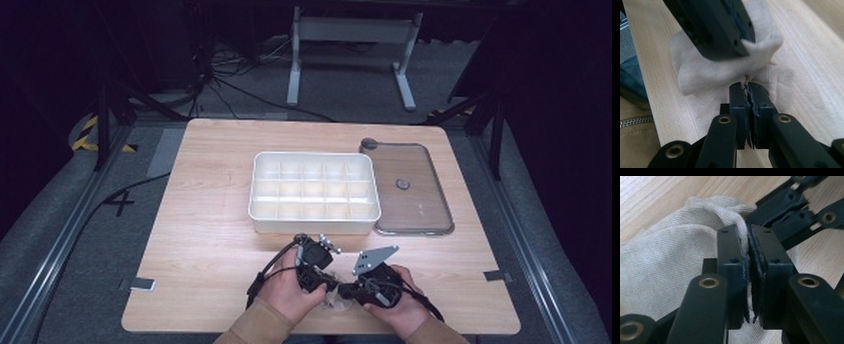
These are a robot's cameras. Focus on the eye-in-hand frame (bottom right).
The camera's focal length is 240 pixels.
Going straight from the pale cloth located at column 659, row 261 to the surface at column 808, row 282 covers 8 centimeters.
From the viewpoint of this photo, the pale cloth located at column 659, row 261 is 12 centimeters away.
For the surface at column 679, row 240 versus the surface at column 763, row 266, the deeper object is the surface at column 679, row 240.
